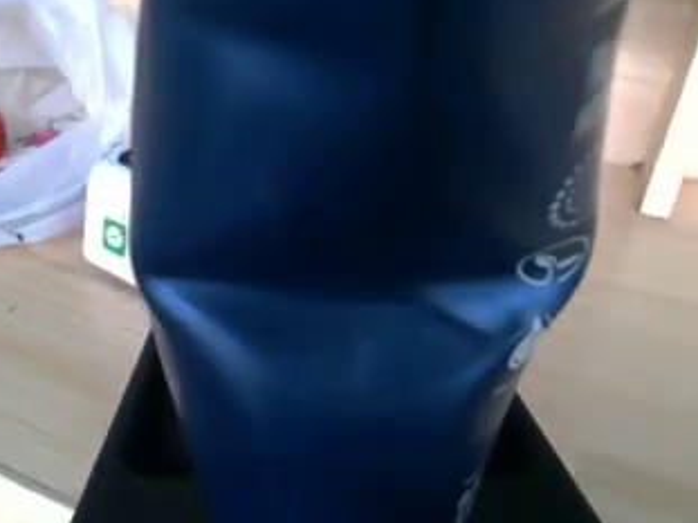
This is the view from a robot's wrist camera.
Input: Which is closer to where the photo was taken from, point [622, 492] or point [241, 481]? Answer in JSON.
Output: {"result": "point [241, 481]"}
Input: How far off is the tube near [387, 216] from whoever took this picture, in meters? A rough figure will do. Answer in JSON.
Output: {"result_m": 0.05}
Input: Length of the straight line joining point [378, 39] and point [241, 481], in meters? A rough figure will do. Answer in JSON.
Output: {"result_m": 0.04}
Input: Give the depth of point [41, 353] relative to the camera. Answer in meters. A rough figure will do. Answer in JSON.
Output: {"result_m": 0.30}
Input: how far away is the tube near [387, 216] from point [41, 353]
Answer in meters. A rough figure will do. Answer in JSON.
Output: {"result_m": 0.29}
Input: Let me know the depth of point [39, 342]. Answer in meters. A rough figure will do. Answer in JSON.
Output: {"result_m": 0.31}
